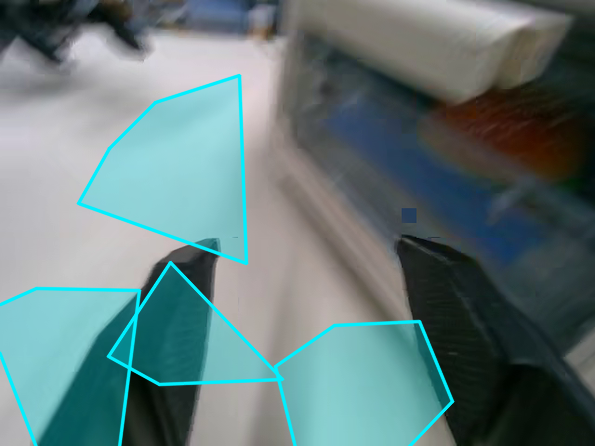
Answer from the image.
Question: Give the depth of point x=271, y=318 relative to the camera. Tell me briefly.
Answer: By my estimate, point x=271, y=318 is 21.8cm from the camera.

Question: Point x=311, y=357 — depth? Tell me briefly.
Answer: Point x=311, y=357 has a depth from the camera of 20.2cm.

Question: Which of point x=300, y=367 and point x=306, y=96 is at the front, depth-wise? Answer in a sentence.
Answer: Of point x=300, y=367 and point x=306, y=96, the camera is closer to point x=300, y=367.

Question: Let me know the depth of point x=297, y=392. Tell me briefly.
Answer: The range from the camera to point x=297, y=392 is 18.5cm.

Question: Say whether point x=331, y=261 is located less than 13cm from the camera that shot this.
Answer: no

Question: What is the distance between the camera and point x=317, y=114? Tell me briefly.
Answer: From the viewpoint of this photo, point x=317, y=114 is 30.2cm away.

